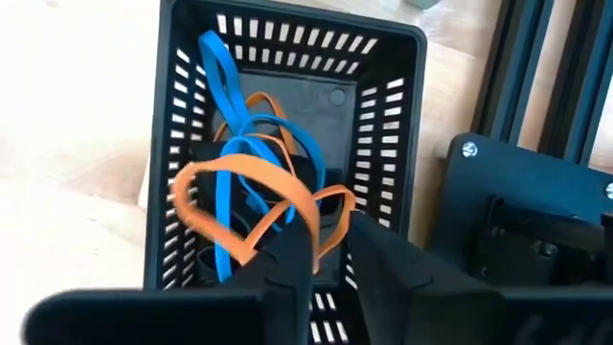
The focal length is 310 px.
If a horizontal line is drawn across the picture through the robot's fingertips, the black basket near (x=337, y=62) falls above it.
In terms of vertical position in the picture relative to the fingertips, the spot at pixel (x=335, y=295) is further down.
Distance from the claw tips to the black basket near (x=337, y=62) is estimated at 3.8 in.
